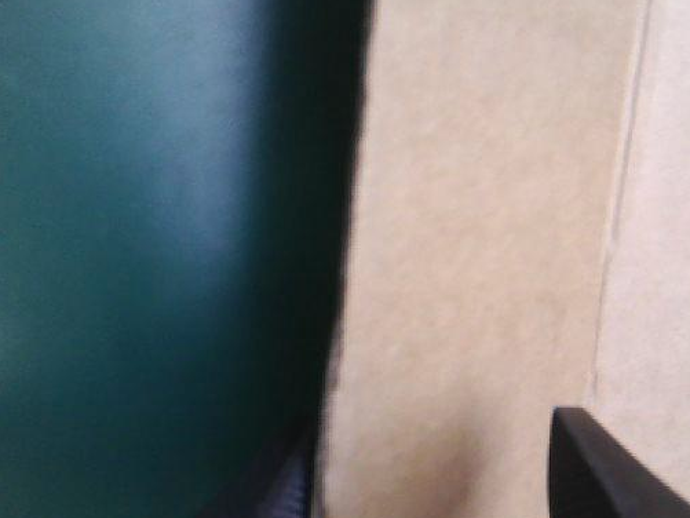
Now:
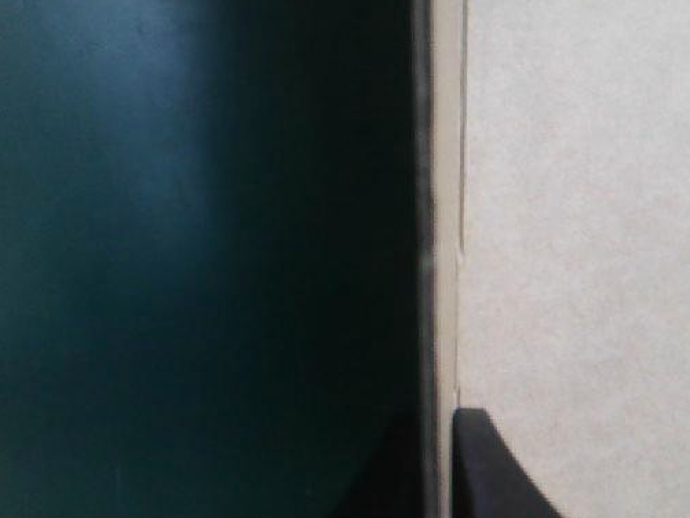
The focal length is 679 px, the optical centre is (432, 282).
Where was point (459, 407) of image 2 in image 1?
[566, 407]
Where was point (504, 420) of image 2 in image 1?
[603, 425]
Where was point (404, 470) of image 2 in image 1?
on the gripper
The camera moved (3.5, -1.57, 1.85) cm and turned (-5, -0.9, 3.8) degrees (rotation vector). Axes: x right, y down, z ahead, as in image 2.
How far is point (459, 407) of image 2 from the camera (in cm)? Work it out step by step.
Match in image 1: (566, 407)
Lens distortion: small
Corrected for the turn = (566, 407) rotated by (5, 0.9, -3.8) degrees = (581, 338)
Shift in x = 581 - 459 = 122 px
Pixels from centre = 581 - 432 = 149 px
Depth = (focal length * move right - pixels from centre * move ahead) / shift = (679 * 3.5 - 149 * 1.85) / 122 = (2376.5 - 275.65) / 122 = 2100.85 / 122 = 17.2 cm
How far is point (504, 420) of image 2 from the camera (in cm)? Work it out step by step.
Match in image 1: (603, 425)
Lens distortion: small
Corrected for the turn = (603, 425) rotated by (5, 0.9, -3.8) degrees = (619, 353)
Shift in x = 619 - 504 = 115 px
Pixels from centre = 619 - 432 = 187 px
Depth = (focal length * move right - pixels from centre * move ahead) / shift = (679 * 3.5 - 187 * 1.85) / 115 = (2376.5 - 345.95) / 115 = 2030.55 / 115 = 17.7 cm
